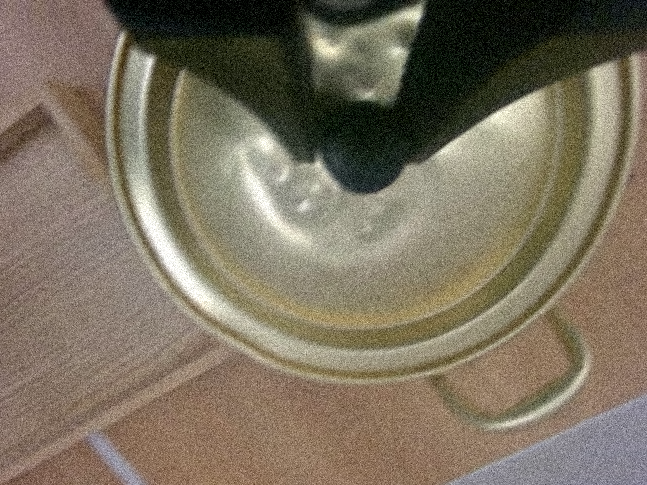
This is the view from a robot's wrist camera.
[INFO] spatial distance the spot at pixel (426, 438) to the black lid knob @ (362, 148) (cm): 19.7
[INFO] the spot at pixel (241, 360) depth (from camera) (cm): 23.2
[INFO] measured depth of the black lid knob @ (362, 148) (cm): 11.3
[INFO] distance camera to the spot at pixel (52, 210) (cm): 21.0
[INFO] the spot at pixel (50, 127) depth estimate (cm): 20.0
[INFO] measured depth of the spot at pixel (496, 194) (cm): 13.3
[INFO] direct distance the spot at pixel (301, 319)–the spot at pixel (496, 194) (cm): 8.1
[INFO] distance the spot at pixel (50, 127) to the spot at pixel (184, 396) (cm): 16.9
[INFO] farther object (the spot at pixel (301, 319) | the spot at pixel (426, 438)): spot at pixel (426, 438)
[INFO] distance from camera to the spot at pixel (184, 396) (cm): 24.0
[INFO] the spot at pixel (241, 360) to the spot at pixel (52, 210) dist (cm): 13.3
